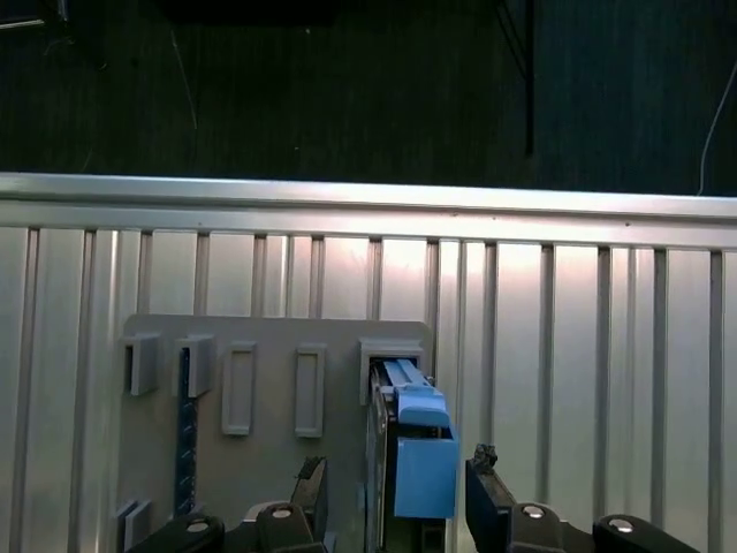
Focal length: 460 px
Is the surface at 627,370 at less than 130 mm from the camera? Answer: No
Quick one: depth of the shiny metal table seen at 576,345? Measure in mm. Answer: Approximately 311 mm
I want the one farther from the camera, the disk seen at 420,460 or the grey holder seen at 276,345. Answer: The grey holder
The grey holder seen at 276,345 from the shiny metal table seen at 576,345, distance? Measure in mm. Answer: Approximately 203 mm
